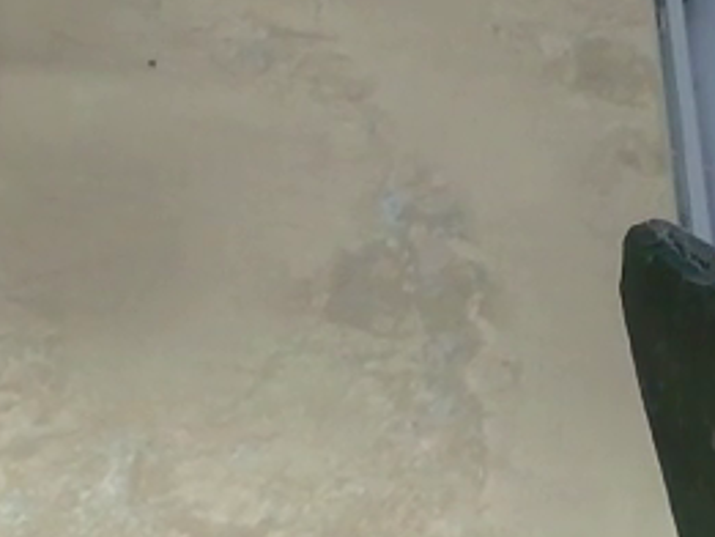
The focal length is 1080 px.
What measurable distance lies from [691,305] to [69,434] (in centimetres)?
37.3

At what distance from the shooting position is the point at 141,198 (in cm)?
50.5

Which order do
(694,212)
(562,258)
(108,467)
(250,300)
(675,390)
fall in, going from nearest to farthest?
(675,390) → (108,467) → (250,300) → (562,258) → (694,212)

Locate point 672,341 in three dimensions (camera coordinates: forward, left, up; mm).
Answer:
(134, -38, -8)

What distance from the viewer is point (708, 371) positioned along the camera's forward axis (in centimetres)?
12.3

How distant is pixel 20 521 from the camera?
44.2 cm

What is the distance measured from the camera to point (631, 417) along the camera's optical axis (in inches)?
20.67

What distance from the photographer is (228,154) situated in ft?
1.722

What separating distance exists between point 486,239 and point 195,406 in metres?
0.167

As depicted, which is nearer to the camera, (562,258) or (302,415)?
(302,415)

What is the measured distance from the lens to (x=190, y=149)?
0.520 m

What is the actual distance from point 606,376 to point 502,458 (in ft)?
0.228

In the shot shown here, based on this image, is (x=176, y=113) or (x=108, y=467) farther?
(x=176, y=113)

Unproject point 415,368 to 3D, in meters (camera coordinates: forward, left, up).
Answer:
(0.507, -0.026, -0.045)

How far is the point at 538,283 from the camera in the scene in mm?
540

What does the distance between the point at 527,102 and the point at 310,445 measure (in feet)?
0.731

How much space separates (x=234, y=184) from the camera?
51.9 cm

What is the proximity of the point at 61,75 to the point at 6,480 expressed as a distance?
0.195 meters

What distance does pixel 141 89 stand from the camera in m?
0.526

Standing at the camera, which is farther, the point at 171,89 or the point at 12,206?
the point at 171,89

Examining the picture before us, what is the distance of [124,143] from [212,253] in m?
0.070

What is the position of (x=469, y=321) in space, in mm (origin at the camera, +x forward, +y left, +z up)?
(523, -53, -24)

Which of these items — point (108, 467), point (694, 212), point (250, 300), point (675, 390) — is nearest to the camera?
point (675, 390)
